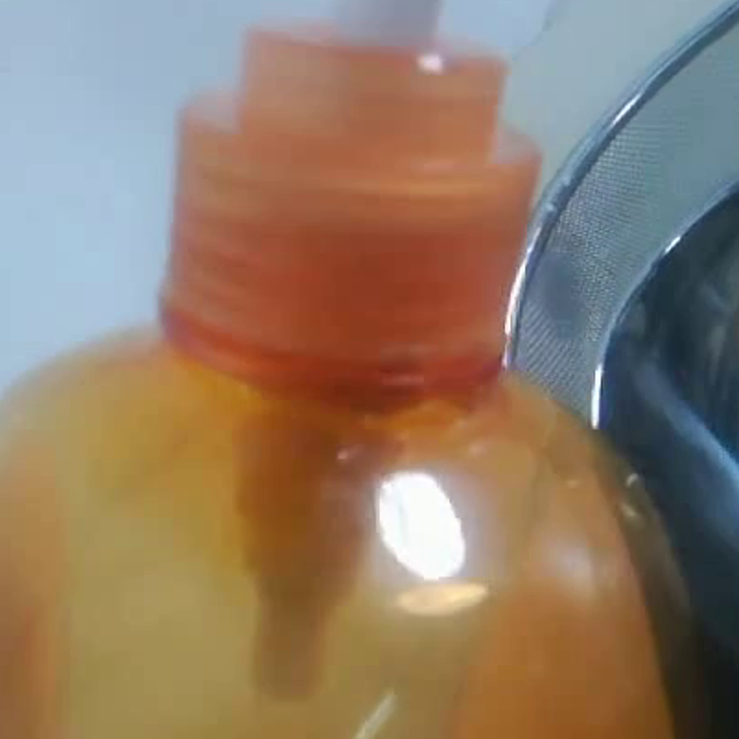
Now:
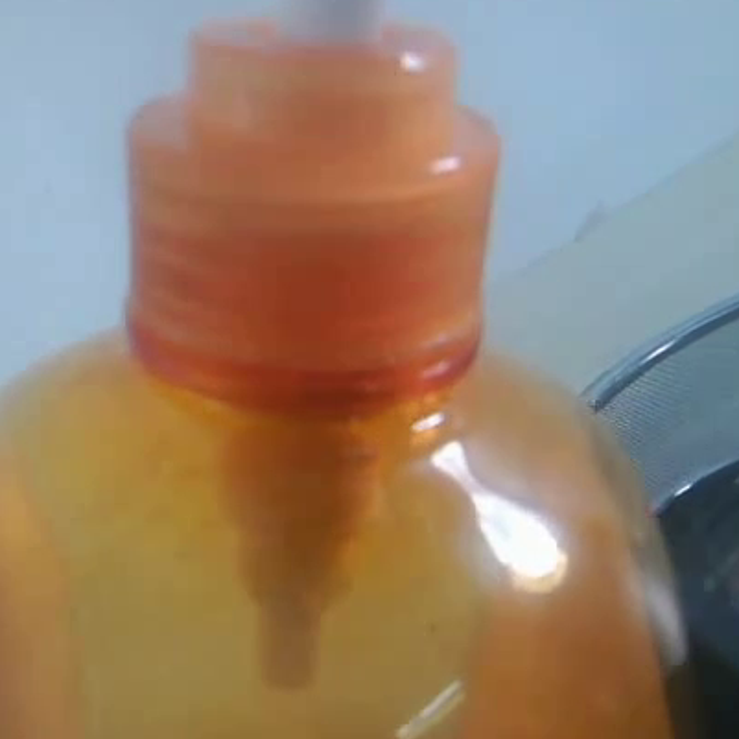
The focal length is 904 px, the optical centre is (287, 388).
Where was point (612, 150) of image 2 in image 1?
out of view
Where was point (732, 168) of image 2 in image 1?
out of view
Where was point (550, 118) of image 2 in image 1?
out of view
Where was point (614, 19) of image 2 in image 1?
out of view
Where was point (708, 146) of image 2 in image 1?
out of view
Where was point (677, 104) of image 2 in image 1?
out of view
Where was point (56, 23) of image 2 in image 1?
out of view
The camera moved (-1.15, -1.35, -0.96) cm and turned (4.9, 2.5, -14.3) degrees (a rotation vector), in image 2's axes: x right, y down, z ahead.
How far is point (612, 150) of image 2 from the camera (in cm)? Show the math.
Same point in image 1: out of view, so can't triangulate
Depth by eye ≈ 49.2 cm
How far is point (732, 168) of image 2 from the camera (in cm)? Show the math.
Same point in image 1: out of view, so can't triangulate
Depth by eye ≈ 49.3 cm
